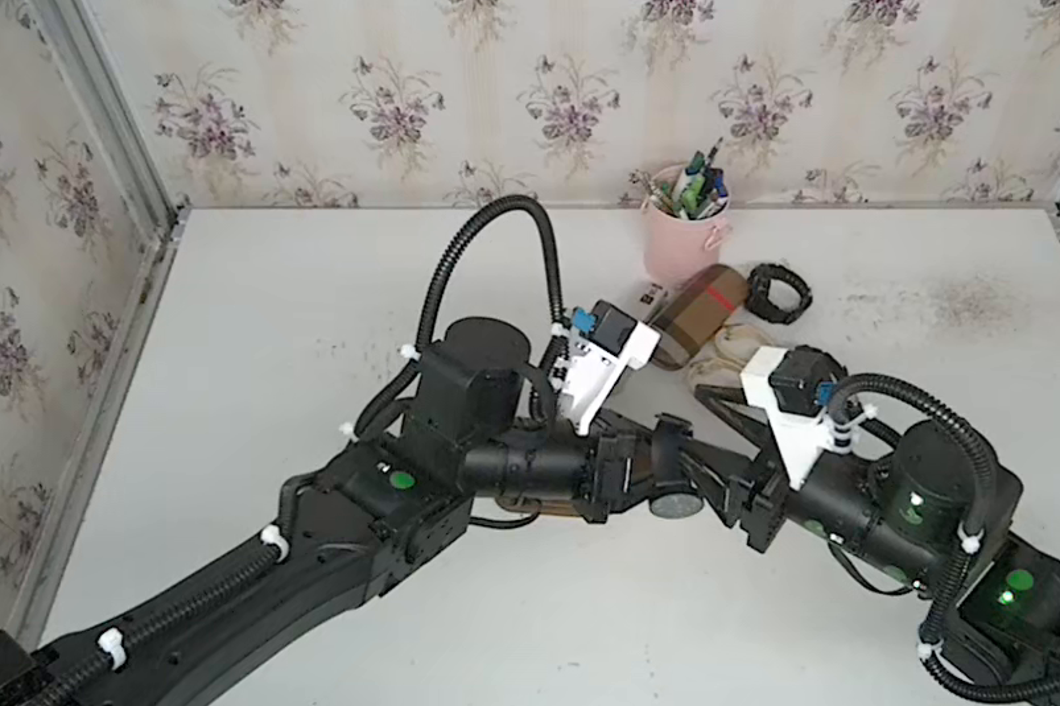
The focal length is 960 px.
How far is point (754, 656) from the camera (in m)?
0.867
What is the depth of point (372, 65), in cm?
110.5
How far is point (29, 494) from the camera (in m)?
0.978
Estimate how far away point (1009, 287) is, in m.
1.145
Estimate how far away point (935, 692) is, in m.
0.848
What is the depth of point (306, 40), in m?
1.075
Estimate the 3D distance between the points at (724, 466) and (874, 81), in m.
0.664
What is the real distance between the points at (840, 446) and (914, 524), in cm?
6.6
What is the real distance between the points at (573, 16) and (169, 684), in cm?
80.8
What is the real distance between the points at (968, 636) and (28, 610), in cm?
86.7
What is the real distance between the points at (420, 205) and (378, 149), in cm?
9.6
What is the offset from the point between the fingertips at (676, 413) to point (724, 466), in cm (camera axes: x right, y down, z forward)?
2.6, 2.7, -6.4
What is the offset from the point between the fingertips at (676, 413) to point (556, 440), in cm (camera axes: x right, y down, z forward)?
-8.5, 1.4, -3.3
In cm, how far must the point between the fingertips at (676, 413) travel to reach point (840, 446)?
13.1
